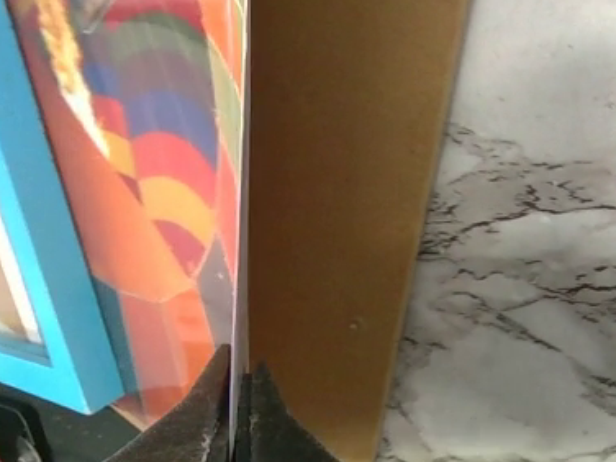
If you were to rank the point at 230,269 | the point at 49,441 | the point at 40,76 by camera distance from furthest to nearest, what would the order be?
the point at 49,441 > the point at 40,76 > the point at 230,269

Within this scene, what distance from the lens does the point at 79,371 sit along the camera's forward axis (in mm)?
267

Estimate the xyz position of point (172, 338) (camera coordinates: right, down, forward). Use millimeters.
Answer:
(-51, 40, 238)

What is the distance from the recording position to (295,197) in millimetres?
186

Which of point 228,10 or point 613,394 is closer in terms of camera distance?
point 613,394

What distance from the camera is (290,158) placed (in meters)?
0.18

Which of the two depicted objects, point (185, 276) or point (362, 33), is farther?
point (185, 276)

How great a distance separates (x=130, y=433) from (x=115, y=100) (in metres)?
0.17

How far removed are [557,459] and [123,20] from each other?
0.18 m

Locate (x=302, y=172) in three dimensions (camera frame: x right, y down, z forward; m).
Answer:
(-0.002, -0.016, 0.182)

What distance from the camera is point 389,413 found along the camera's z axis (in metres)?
0.20

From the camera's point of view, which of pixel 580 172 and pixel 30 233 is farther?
pixel 30 233

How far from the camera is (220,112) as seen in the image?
0.19 meters

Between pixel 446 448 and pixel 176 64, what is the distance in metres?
0.14

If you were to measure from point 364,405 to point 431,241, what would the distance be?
0.06 meters

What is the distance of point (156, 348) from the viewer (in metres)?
0.25

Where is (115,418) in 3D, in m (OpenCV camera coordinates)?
(-0.097, 0.095, 0.313)

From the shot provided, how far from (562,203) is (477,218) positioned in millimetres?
20

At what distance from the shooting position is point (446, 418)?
18.2 centimetres

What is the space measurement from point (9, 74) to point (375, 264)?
6.59 inches

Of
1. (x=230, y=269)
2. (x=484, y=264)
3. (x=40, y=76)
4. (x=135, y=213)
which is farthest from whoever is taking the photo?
(x=40, y=76)

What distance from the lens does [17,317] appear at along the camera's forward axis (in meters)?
0.34

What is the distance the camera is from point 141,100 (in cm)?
21.4
